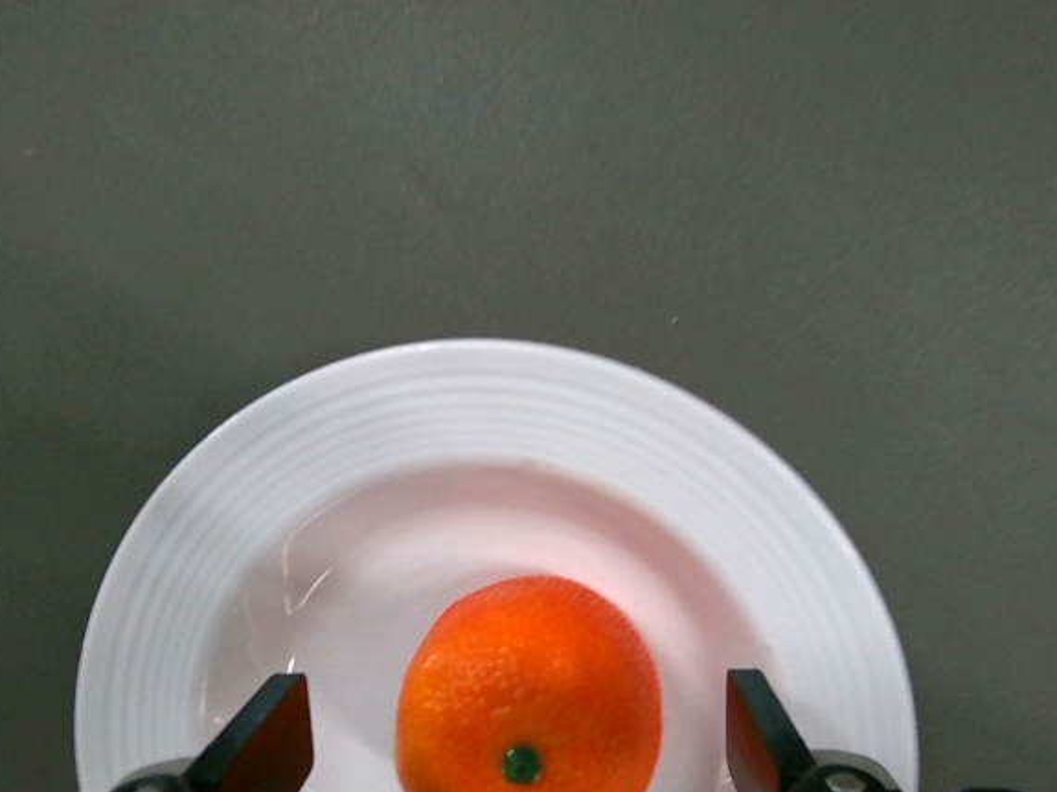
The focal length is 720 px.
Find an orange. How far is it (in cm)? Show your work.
Position in the image: (530, 706)
Edge pixels: (412, 661), (650, 780)
Size in pixels = sqrt((650 - 412)^2 + (780 - 661)^2) = 266 px
True size: about 6.3 cm
Depth = focal length * true size / size in pixels = 720 * 6.3 / 266 = 17.1 cm
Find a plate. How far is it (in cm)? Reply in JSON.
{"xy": [399, 478], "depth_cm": 19.3}
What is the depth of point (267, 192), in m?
0.208
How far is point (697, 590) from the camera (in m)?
0.193
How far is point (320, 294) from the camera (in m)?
0.210
